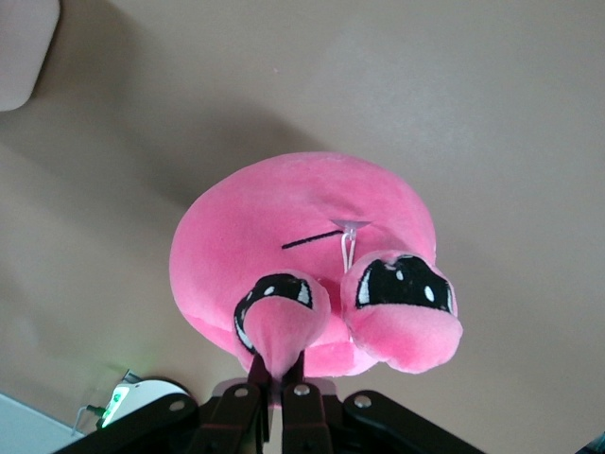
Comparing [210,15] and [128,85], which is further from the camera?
[128,85]

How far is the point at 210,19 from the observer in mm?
470

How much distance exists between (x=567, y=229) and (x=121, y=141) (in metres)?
0.665

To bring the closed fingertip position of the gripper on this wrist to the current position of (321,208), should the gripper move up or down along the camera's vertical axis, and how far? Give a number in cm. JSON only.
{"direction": "up", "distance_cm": 7.5}

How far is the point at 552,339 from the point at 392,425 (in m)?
0.639

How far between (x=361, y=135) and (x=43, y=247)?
1.780ft

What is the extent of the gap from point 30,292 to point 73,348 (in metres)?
0.126

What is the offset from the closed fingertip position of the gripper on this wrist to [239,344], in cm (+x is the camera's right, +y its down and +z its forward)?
(-2.1, -0.4, 1.2)

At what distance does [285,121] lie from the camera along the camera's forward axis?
50.7 cm

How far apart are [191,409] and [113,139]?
1.711 feet

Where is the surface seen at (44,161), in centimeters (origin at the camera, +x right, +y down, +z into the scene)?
(-39.3, -10.2, 54.8)

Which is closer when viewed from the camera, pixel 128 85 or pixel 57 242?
pixel 128 85

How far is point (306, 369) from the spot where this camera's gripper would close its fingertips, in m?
0.057

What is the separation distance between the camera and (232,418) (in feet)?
0.335

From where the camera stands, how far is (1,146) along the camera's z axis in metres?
0.544

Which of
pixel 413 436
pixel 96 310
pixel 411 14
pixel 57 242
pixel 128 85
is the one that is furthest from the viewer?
pixel 96 310

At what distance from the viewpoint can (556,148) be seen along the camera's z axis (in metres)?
0.494

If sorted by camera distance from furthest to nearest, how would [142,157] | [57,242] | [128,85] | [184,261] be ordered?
[57,242], [142,157], [128,85], [184,261]

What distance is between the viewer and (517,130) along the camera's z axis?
0.490 meters

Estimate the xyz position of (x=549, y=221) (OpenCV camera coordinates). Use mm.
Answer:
(357, -10, 529)

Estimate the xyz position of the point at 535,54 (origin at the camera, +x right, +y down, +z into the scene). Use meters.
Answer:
(0.292, -0.220, 0.458)

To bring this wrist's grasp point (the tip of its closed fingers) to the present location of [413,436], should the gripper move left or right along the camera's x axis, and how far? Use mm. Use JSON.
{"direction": "right", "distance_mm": 39}

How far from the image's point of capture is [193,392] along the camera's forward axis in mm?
682

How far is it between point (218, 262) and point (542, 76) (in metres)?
0.477

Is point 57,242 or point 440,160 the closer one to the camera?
point 440,160

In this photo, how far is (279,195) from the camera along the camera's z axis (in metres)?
0.284

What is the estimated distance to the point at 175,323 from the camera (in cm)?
63.3
